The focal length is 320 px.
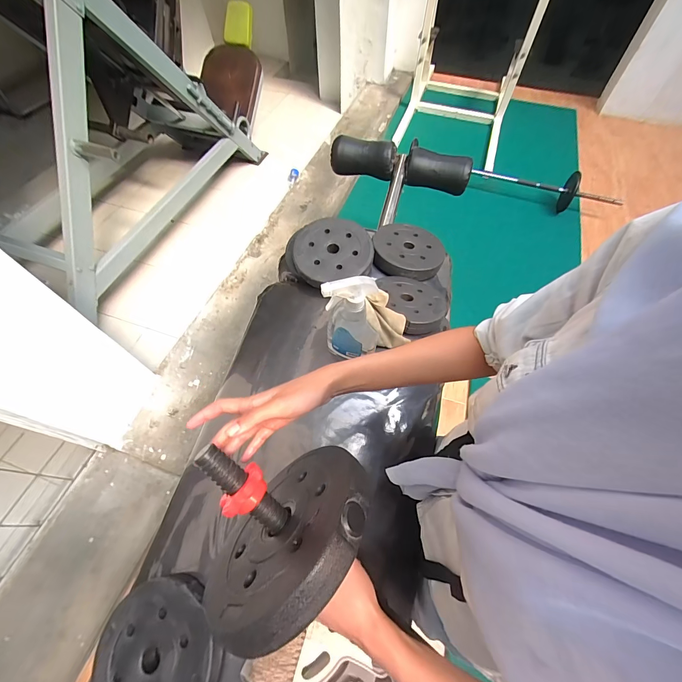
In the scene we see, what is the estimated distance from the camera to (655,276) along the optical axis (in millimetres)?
174

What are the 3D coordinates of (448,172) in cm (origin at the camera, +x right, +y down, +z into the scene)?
(37.7, -59.5, 114.4)

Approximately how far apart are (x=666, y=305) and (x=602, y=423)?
0.198ft

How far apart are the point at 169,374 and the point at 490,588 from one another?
134.8cm

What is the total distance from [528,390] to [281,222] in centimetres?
165.0

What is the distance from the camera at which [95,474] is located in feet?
3.796

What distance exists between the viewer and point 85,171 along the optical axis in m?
1.300

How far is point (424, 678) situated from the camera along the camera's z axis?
0.269 m

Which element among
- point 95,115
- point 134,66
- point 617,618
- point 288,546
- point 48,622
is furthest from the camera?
point 95,115

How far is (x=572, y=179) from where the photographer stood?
1900 mm

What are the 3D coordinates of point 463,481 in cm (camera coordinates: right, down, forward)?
(10.3, 11.9, 27.3)

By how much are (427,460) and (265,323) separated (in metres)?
0.453

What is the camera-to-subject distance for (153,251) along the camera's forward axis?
1961 mm

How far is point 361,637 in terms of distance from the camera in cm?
29.4

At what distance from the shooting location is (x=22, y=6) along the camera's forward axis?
1.241 m

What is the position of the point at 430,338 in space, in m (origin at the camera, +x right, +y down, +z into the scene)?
(0.108, -0.003, 0.390)

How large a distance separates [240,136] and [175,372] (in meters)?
1.633

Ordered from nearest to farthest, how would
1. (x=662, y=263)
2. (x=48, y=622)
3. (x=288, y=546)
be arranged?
(x=662, y=263), (x=288, y=546), (x=48, y=622)

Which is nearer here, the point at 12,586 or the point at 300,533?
the point at 300,533

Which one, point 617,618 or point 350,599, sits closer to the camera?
point 617,618

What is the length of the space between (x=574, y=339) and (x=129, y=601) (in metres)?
0.663

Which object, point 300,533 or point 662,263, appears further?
point 300,533

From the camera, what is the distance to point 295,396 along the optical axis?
0.314 m
